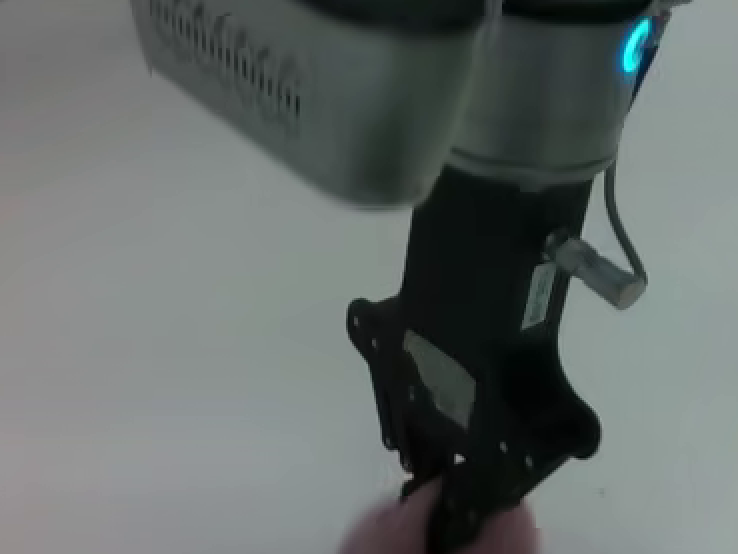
Which is nearer to the camera, would you say: the spot at pixel (693, 407) or the spot at pixel (235, 223)?
Answer: The spot at pixel (693, 407).
Compute the depth of the spot at pixel (621, 553) in camera coordinates.
Answer: Approximately 528 millimeters.
am i right that the spot at pixel (103, 255) is further from camera than the spot at pixel (611, 493)
Yes or no?
Answer: Yes.
what depth is the spot at pixel (197, 133) at
Answer: Approximately 737 millimeters.
How far back from the lens is the spot at pixel (41, 431)?
Answer: Approximately 622 millimeters.
Please determine how far apart the spot at pixel (611, 493) and the spot at pixel (103, 255) are.
Answer: Approximately 313 millimeters.
